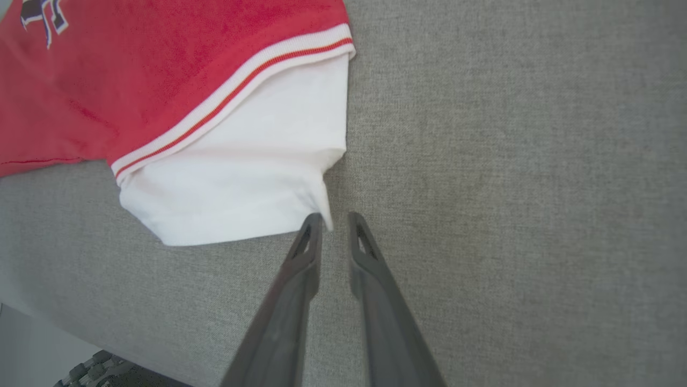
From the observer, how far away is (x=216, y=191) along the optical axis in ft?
0.453

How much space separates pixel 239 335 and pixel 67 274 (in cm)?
14.6

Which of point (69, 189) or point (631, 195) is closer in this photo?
point (631, 195)

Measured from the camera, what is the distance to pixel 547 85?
0.372 ft

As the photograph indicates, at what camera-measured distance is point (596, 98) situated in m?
0.106

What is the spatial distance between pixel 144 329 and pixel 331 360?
0.121m

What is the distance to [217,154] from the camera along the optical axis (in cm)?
14.1

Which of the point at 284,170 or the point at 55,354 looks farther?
the point at 55,354

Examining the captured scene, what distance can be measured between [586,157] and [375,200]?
89 millimetres

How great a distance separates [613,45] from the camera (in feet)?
0.360

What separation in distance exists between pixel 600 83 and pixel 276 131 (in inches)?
5.88

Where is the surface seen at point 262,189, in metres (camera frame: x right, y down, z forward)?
(-0.040, -0.002, 0.132)

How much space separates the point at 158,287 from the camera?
15.9 centimetres

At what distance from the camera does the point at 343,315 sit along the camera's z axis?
127mm

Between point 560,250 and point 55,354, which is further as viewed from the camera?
point 55,354

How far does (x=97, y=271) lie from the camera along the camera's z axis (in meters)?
0.173

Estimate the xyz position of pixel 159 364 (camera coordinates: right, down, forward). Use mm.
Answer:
(-112, 105, 157)
